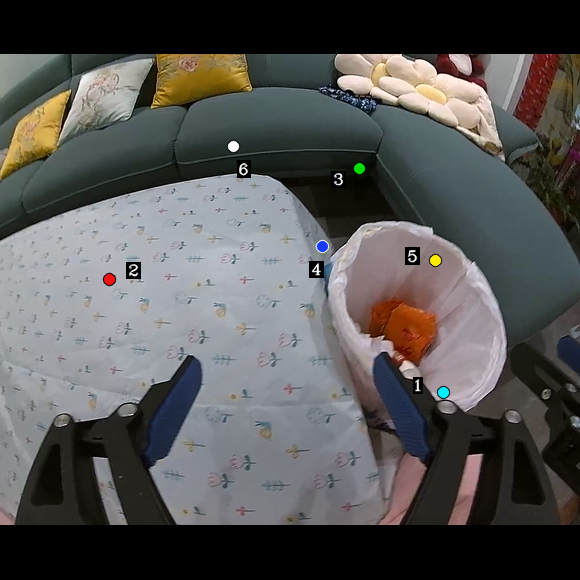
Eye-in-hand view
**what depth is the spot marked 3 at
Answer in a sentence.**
I'd estimate 33.1 in.

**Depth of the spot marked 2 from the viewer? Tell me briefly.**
11.4 in, roughly.

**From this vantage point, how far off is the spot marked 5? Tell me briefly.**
Around 14.0 in.

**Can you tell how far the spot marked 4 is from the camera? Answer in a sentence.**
The depth is 20.5 in.

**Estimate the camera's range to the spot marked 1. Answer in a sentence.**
I'd say 11.7 in.

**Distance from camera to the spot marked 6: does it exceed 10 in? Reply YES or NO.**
YES

